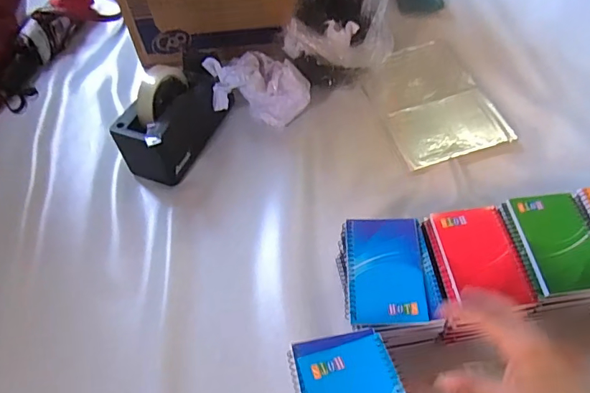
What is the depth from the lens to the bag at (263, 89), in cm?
66.8
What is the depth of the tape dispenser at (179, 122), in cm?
64.0
